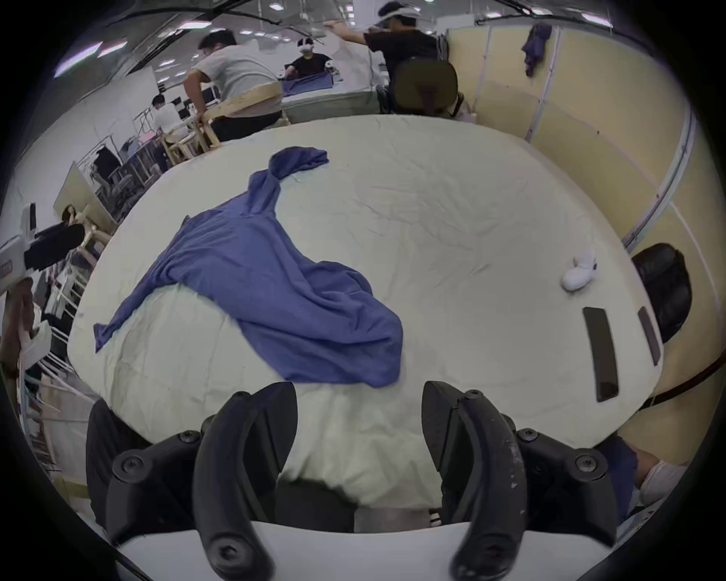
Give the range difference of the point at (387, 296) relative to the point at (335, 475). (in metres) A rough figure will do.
approx. 0.10 meters
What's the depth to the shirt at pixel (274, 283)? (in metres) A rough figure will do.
approx. 0.28 meters
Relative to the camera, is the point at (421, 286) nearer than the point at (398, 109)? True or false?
true
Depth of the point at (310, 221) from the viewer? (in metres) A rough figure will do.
approx. 0.35 meters
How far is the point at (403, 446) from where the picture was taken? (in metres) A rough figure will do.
approx. 0.18 meters
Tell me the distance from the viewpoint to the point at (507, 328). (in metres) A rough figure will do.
approx. 0.23 meters
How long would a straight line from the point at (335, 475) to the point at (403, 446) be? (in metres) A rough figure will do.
approx. 0.08 meters
